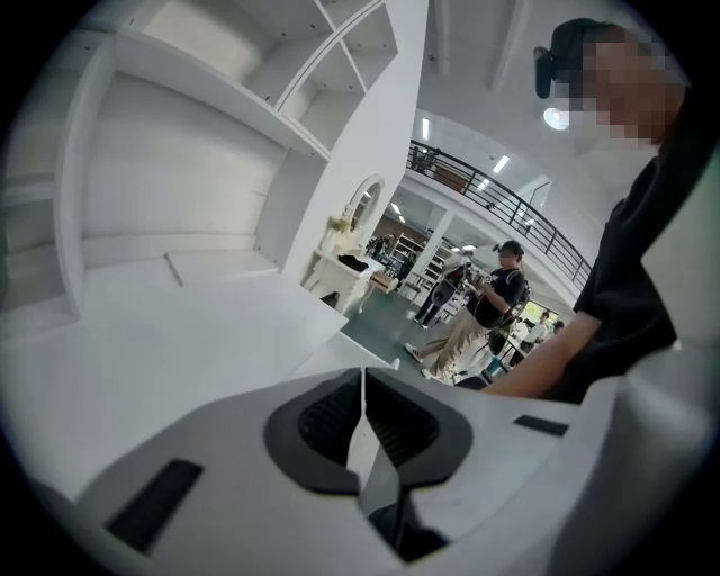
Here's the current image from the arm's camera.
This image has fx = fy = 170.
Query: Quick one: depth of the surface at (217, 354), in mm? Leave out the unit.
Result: 286
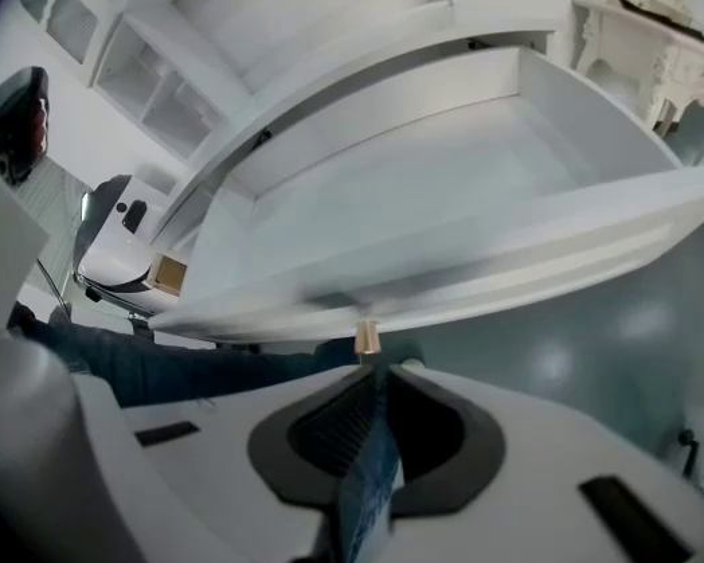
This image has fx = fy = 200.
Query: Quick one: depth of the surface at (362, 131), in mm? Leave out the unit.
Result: 259
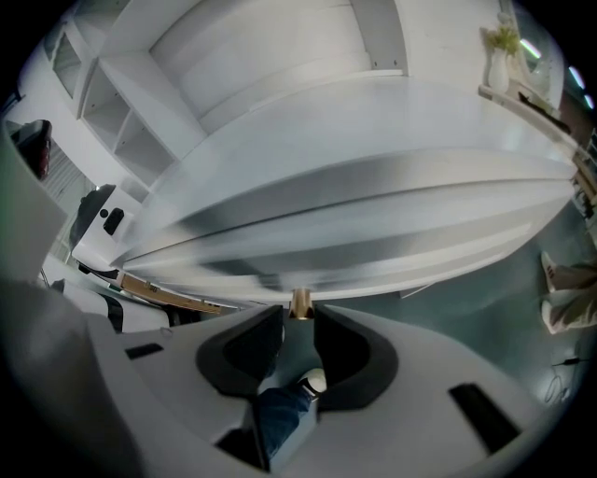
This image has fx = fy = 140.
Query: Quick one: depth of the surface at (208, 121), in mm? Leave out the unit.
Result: 426
